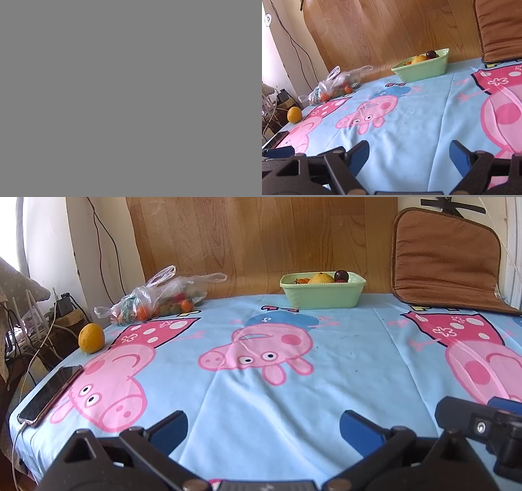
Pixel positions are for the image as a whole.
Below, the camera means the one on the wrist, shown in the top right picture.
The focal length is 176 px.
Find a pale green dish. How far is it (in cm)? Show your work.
Position in the image: (421, 67)
Endpoints: (396, 74), (447, 60)
Apparent span = √((447 − 396)² + (74 − 60)²) = 53 px
True span ≈ 14.9 cm
Depth = focal length × true span / apparent span = 176 × 14.9 / 53 = 49.5 cm
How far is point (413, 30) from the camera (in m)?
0.587
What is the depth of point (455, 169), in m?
0.174
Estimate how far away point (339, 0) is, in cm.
60.2
